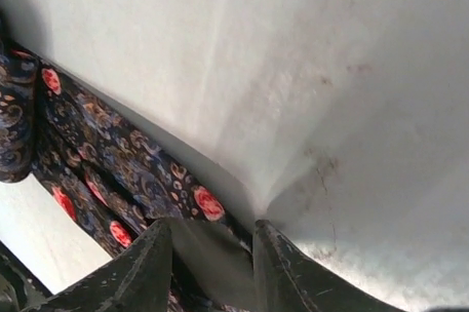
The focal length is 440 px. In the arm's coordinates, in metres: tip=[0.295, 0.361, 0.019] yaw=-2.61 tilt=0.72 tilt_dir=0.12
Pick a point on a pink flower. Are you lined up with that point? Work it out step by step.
Pink flower: at (210, 206)
Where the gripper would land if it went straight down: (221, 217)
Error right in the picture ≈ -0.004 m
Error up in the picture ≈ 0.003 m
Picture right, in the arm's axes = (cos(yaw), sin(yaw)) = (cos(-2.61), sin(-2.61)) = (-0.862, -0.507)
Picture up, in the arm's axes = (-sin(yaw), cos(yaw)) = (0.507, -0.862)
Move = error right × picture right + error up × picture up = -0.004 × (-0.862, -0.507) + 0.003 × (0.507, -0.862) = (0.005, -0.001) m
New position = tip + move = (0.295, 0.361) + (0.005, -0.001) = (0.300, 0.360) m
Length of the move = √(0.005² + (-0.001)²) = 0.005 m
Lined up (within 0.02 m)? 0.005 < 0.02, so yes
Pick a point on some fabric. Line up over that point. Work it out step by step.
Fabric: at (41, 127)
Where the gripper would land if it went straight down: (221, 217)
Error right in the picture ≈ -0.102 m
Error up in the picture ≈ 0.003 m
Picture right, in the arm's axes = (cos(yaw), sin(yaw)) = (cos(-2.61), sin(-2.61)) = (-0.862, -0.507)
Picture up, in the arm's axes = (-sin(yaw), cos(yaw)) = (0.507, -0.862)
Move = error right × picture right + error up × picture up = -0.102 × (-0.862, -0.507) + 0.003 × (0.507, -0.862) = (0.089, 0.049) m
New position = tip + move = (0.295, 0.361) + (0.089, 0.049) = (0.384, 0.410) m
Length of the move = √(0.089² + 0.049²) = 0.102 m
Already lined up (within 0.02 m)? 0.102 ≥ 0.02, so no
